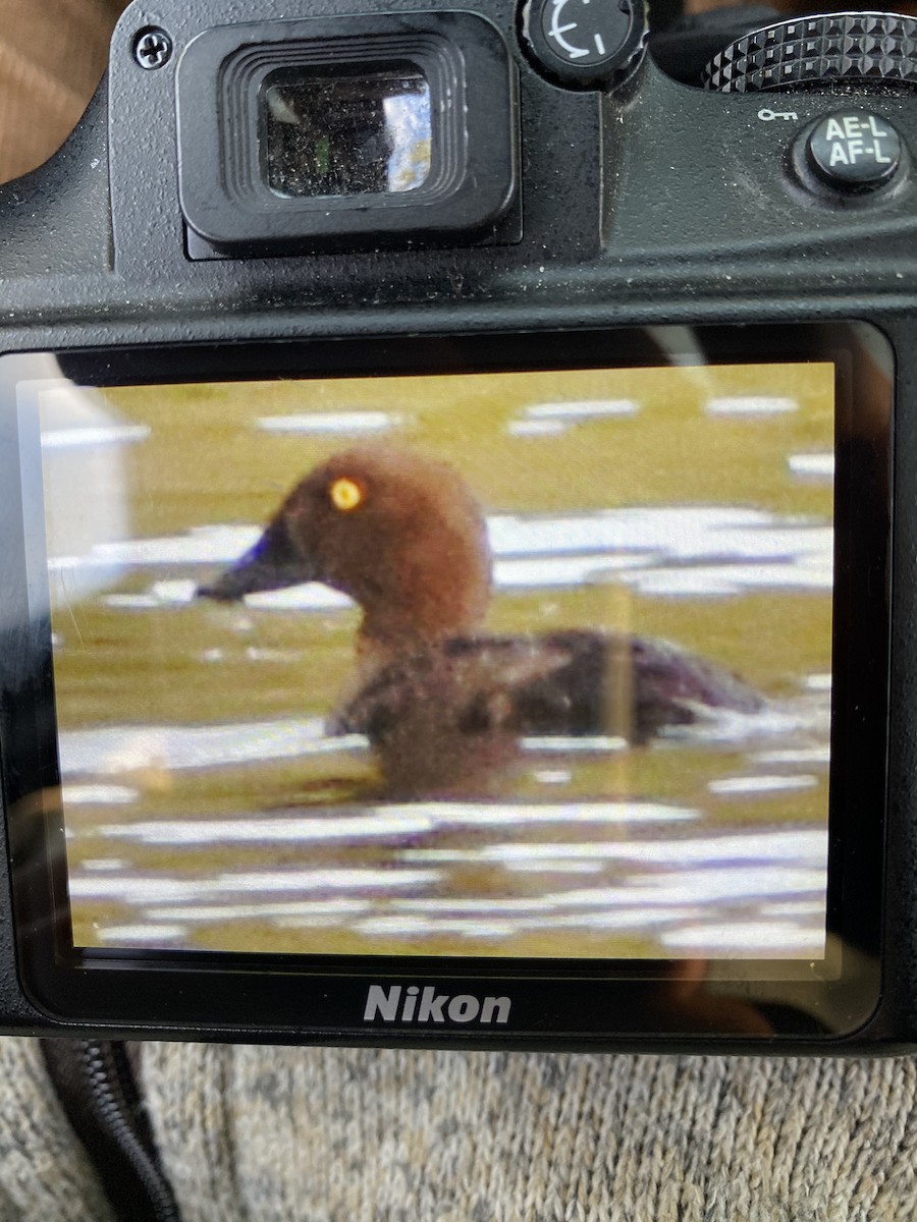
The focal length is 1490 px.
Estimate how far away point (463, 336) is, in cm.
11.4
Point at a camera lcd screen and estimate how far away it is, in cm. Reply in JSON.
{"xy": [445, 660], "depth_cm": 11.6}
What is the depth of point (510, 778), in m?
0.117
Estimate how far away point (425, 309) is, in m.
0.114
